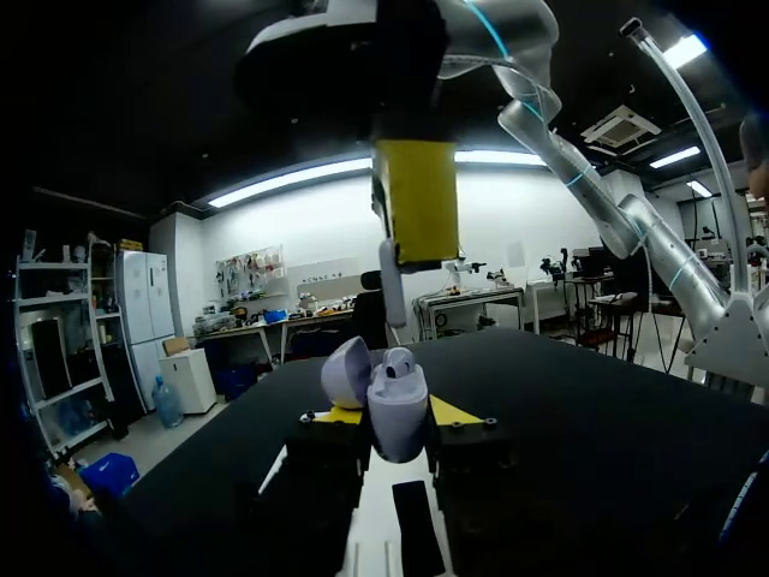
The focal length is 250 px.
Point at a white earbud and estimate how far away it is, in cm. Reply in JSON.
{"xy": [393, 285], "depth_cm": 8.6}
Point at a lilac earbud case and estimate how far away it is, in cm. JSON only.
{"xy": [397, 415], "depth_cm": 8.6}
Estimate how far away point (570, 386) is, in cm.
28.6
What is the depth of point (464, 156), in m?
2.739
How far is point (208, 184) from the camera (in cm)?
256.3
